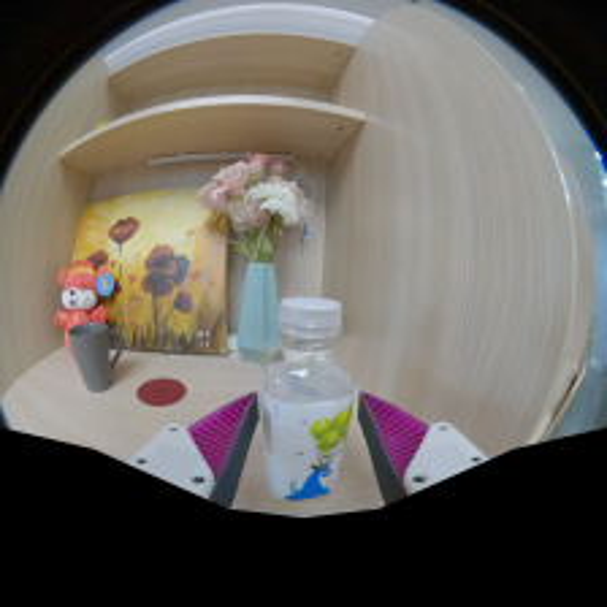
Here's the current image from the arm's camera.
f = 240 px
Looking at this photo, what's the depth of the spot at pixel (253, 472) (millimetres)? approx. 190 mm
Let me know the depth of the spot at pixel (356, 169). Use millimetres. approx. 401 mm
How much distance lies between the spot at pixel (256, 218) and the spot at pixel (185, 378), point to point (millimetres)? approx. 328 mm
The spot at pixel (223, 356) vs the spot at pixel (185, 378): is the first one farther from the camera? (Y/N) Y
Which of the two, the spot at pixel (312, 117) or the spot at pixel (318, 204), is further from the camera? the spot at pixel (318, 204)
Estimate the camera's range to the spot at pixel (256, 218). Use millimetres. approx. 431 mm
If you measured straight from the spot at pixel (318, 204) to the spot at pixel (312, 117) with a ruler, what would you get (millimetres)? approx. 265 mm
